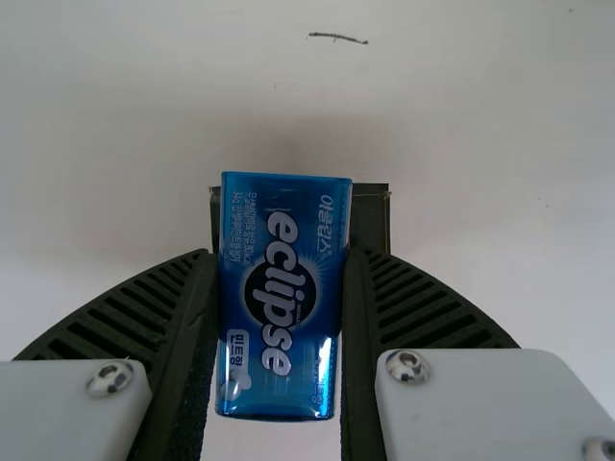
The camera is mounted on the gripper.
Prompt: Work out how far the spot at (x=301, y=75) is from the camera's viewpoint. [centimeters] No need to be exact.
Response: 14 centimeters

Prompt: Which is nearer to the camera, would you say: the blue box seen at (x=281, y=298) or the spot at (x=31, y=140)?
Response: The blue box seen at (x=281, y=298)

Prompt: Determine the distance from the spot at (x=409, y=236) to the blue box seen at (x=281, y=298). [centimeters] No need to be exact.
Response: 7 centimeters

